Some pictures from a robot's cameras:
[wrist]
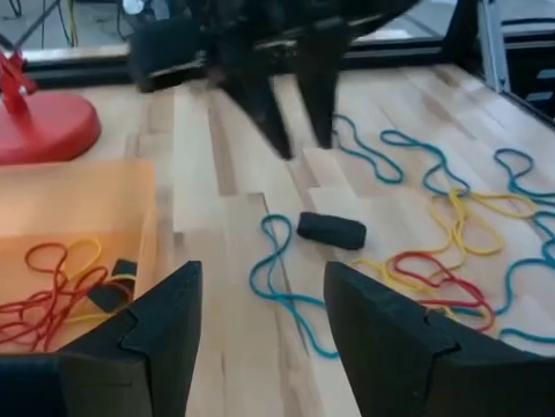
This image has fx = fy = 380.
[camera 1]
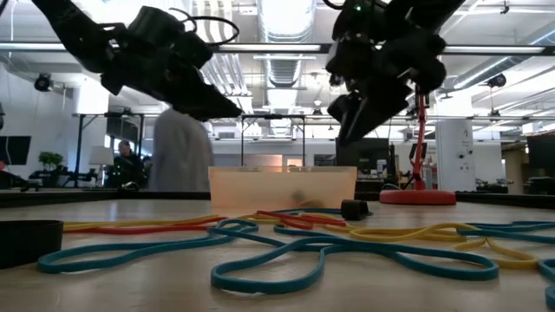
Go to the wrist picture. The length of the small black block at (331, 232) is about 5.3 centimetres.
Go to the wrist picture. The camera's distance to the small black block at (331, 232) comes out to 30.2 centimetres.
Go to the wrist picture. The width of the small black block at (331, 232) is 2.5 centimetres.
